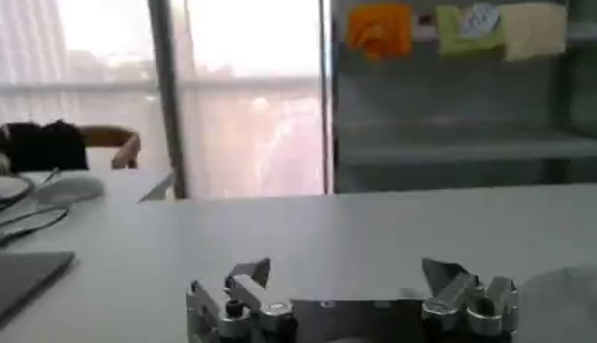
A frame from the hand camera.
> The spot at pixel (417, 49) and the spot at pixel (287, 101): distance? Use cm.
59.7 cm
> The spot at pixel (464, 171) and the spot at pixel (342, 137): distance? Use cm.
56.1 cm
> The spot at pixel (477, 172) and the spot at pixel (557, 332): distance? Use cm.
134.1 cm
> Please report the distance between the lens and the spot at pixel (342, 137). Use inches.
53.2 in
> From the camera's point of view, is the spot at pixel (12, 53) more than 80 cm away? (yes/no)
Yes
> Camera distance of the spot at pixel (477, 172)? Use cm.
151.1 cm
